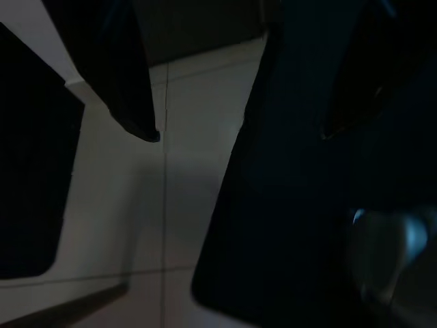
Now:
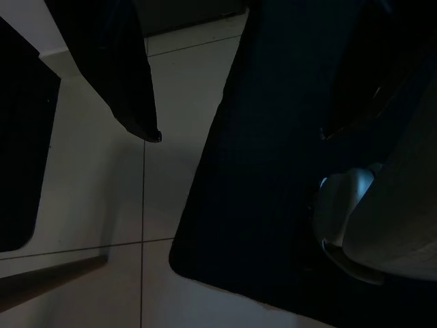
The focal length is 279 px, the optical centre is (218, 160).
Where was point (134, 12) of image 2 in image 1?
on the gripper
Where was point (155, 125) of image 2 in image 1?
on the gripper
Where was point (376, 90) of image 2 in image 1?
on the gripper
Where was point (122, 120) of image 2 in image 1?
on the gripper
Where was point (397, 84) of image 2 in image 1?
on the gripper
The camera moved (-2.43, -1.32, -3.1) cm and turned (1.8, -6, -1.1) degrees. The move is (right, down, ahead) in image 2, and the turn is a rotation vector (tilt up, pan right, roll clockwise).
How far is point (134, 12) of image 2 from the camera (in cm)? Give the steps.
Match in image 1: it moves with the camera, so can't triangulate
Depth by eye ≈ 7.4 cm
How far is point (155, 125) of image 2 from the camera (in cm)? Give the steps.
Match in image 1: it moves with the camera, so can't triangulate
Depth by eye ≈ 10.8 cm
